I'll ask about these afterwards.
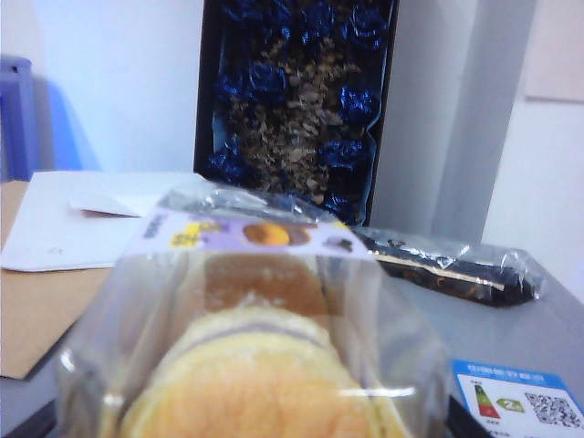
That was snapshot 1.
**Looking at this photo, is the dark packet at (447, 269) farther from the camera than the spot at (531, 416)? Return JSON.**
{"answer": true}

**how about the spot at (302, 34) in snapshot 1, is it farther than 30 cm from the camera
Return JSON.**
{"answer": true}

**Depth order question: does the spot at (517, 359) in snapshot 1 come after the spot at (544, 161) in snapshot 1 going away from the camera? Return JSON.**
{"answer": false}

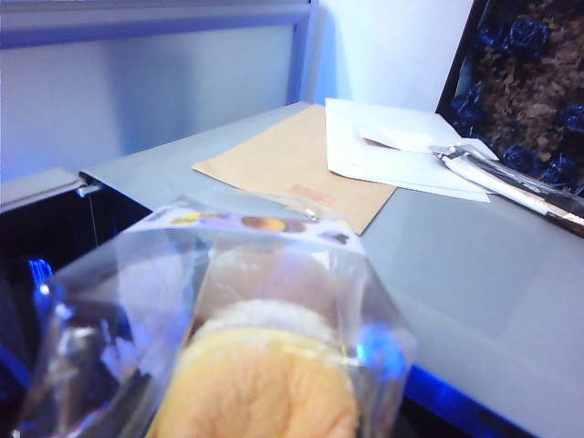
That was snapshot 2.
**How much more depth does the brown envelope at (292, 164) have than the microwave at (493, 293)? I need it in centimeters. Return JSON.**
{"answer_cm": 10.7}

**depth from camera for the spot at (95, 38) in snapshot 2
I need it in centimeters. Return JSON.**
{"answer_cm": 42.9}

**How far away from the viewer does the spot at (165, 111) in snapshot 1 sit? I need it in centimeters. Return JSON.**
{"answer_cm": 62.1}

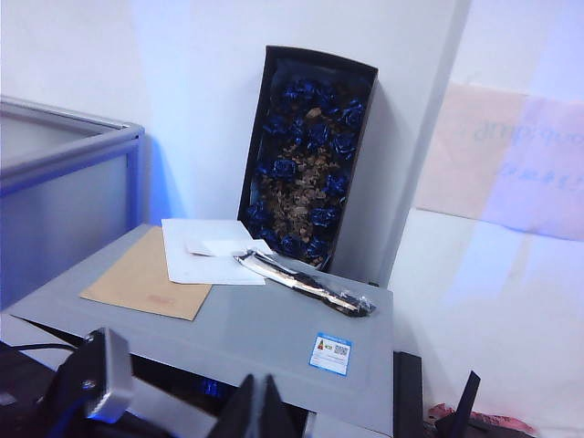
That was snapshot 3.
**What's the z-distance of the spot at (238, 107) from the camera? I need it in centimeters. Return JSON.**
{"answer_cm": 92.5}

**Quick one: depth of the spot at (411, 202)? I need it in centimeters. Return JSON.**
{"answer_cm": 72.7}

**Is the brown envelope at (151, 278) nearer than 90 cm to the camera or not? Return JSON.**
{"answer": true}

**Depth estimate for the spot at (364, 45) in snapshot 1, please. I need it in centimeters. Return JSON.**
{"answer_cm": 47.6}

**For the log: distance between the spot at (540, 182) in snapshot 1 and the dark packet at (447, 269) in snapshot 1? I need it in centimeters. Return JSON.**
{"answer_cm": 23.9}

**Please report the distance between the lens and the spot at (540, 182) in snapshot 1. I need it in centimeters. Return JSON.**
{"answer_cm": 40.9}

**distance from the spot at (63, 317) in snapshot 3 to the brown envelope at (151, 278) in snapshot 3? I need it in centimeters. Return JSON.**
{"answer_cm": 12.2}

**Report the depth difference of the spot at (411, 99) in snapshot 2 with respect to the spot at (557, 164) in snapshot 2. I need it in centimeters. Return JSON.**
{"answer_cm": 22.4}

